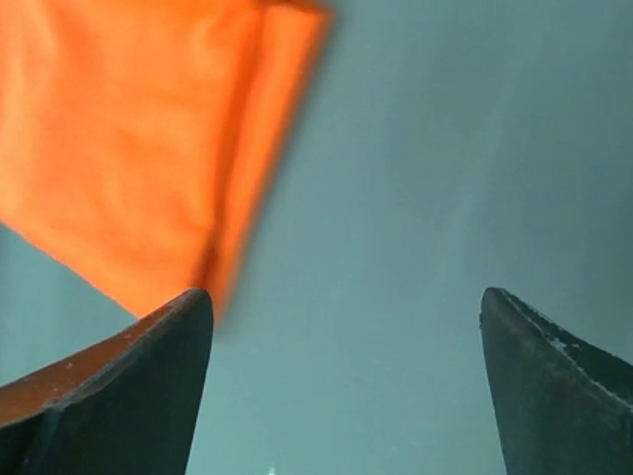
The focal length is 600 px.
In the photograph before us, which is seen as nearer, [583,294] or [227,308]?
[583,294]

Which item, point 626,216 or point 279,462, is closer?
point 626,216

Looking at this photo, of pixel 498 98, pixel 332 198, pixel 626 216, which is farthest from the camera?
pixel 332 198

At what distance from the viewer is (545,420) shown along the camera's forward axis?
0.328 ft

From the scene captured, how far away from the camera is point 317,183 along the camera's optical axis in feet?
0.824

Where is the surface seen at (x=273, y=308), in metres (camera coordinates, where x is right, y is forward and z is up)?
(-0.019, 0.277, -0.032)

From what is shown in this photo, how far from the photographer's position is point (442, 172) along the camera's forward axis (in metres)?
0.210

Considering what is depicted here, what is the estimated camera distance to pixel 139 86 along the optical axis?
27.2 centimetres

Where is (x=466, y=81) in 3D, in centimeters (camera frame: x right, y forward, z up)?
(5.1, 19.9, 5.3)

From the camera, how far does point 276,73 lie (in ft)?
0.799

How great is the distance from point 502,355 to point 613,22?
0.106m

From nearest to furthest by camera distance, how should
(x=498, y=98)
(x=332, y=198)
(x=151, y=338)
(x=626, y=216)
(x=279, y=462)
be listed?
(x=151, y=338), (x=626, y=216), (x=498, y=98), (x=332, y=198), (x=279, y=462)

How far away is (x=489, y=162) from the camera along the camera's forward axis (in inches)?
7.75

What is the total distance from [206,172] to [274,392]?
10.5cm

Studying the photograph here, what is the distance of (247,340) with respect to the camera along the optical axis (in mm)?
292

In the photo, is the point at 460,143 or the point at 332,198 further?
the point at 332,198

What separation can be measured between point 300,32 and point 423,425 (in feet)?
0.523

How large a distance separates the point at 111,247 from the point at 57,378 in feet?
0.712

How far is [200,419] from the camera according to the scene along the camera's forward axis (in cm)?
32.4

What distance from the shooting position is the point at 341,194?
24.2 cm

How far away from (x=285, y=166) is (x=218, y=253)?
0.177 feet

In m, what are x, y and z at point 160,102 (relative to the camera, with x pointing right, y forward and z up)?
(-0.069, 0.268, 0.060)

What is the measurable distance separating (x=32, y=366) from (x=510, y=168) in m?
0.411
